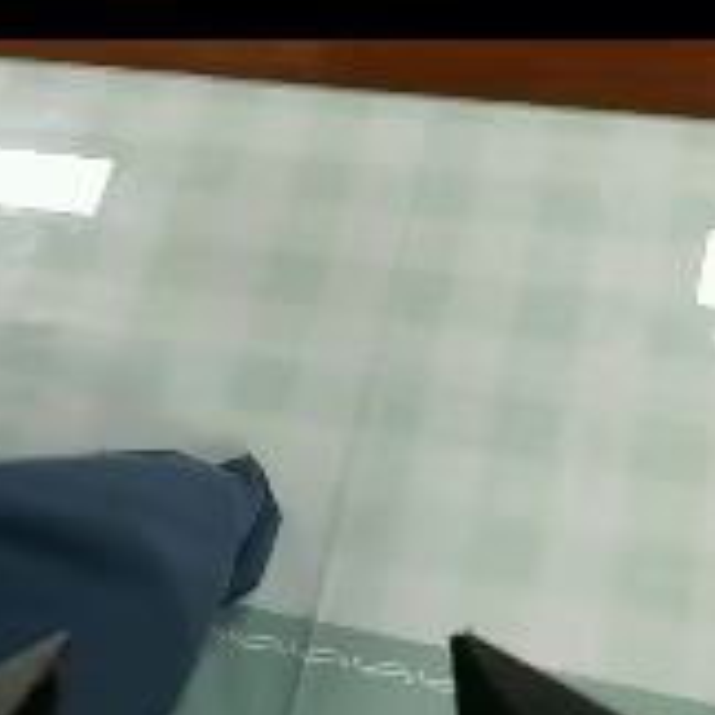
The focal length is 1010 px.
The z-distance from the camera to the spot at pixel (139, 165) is 0.715 meters.
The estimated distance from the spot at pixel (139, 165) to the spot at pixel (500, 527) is 0.358 meters.
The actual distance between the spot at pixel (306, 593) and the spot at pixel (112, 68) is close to 0.431 meters.
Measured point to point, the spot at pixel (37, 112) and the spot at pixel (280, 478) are 0.351 meters apart.
